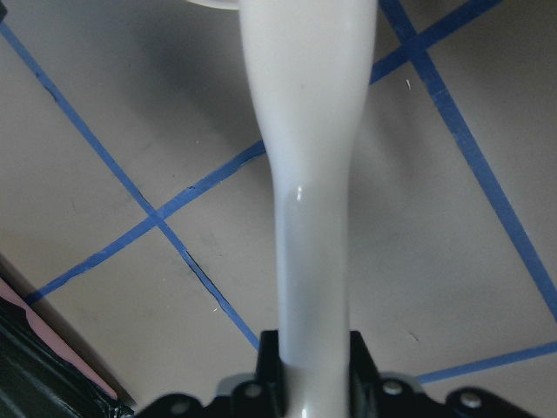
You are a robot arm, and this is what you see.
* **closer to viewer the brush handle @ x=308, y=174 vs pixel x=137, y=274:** brush handle @ x=308, y=174
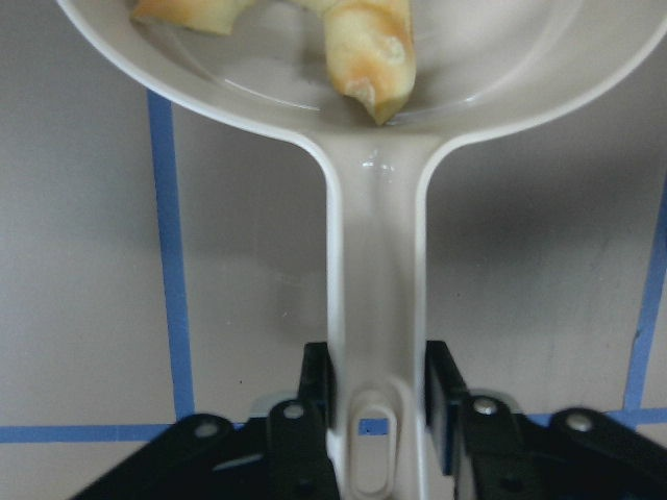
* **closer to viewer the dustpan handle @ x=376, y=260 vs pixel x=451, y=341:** dustpan handle @ x=376, y=260
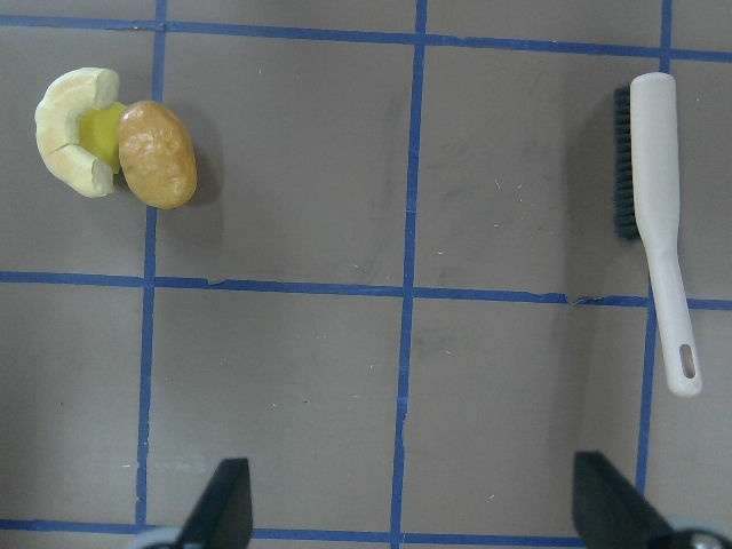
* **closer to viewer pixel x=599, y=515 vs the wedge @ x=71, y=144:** pixel x=599, y=515
